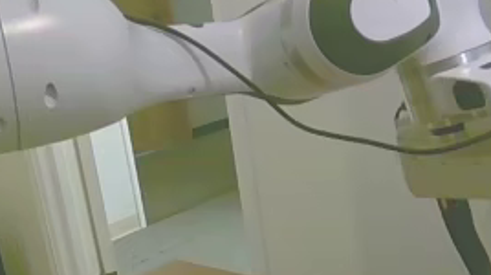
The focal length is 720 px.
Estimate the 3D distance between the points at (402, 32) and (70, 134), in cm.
24.9
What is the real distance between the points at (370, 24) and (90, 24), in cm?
20.2
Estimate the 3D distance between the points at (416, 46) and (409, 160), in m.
0.17
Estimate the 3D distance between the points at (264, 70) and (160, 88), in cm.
9.8
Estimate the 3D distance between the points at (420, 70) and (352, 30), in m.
0.09
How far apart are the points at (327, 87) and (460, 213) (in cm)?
18.9
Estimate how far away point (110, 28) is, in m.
0.45
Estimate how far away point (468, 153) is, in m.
0.61
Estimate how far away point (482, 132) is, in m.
0.58
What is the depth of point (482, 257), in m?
0.68
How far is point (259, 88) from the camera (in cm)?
63.1
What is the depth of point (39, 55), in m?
0.42
